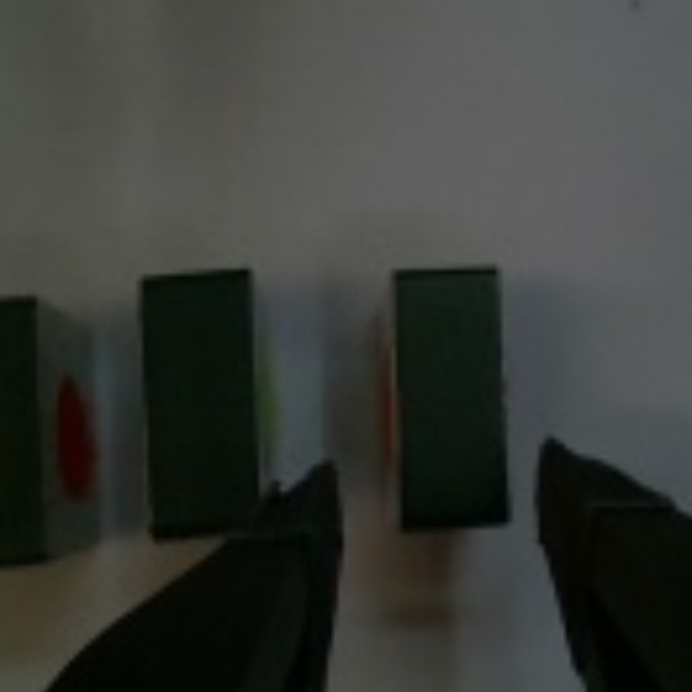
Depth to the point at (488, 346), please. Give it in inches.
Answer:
About 5.9in
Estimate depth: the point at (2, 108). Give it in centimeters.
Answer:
About 19.4cm
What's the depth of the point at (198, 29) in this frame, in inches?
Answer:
About 7.7in
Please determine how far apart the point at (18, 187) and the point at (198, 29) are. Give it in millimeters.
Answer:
About 49mm
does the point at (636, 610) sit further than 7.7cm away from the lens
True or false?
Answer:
True
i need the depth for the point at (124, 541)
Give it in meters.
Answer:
About 0.185m
